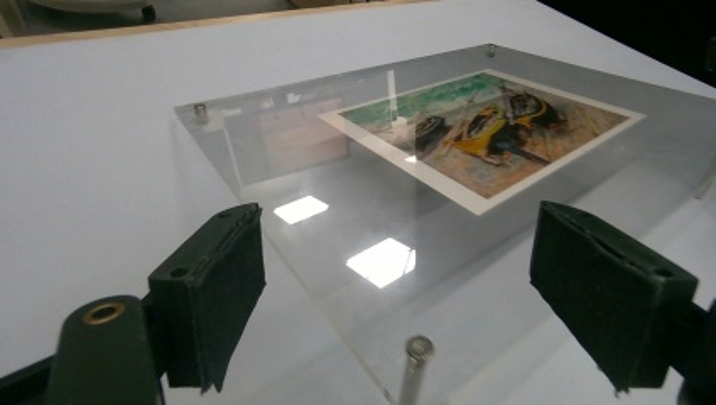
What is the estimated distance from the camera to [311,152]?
0.234m

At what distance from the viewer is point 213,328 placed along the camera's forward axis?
6.7cm

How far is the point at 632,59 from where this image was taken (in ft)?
1.481

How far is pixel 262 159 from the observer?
22.9 centimetres

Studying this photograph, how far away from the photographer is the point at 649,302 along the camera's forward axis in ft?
0.208

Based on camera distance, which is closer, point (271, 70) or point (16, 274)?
point (16, 274)

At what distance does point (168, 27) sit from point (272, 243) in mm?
281

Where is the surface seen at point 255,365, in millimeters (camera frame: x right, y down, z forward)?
(-44, 69, 155)

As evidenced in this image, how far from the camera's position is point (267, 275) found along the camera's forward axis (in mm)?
185

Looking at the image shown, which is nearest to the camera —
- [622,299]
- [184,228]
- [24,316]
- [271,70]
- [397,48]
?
[622,299]

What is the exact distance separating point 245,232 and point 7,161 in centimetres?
21.9

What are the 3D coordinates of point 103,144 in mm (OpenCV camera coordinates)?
(-160, -37, 229)

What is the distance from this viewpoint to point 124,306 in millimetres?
60

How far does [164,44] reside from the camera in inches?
12.54

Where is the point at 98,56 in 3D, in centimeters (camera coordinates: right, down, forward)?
(-20.9, -11.8, 29.3)

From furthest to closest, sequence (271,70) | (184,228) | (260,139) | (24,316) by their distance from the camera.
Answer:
(271,70) > (260,139) > (184,228) > (24,316)

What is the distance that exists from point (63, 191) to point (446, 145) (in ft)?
0.708

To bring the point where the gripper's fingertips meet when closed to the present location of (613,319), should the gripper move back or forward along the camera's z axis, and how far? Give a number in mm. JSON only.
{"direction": "back", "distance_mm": 43}

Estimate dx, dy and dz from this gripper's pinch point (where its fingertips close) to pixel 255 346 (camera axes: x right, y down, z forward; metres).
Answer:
(-0.055, 0.056, 0.047)

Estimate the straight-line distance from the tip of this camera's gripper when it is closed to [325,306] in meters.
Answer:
0.077

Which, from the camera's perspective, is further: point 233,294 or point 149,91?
point 149,91

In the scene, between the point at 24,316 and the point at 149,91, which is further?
the point at 149,91

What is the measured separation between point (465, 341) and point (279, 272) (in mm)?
97

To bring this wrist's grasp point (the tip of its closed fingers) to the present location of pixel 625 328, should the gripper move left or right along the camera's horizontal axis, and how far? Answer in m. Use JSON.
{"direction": "right", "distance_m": 0.041}

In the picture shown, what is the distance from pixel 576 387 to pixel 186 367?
17.7 centimetres

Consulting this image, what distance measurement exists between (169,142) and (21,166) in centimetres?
7.8

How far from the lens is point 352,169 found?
0.729 ft
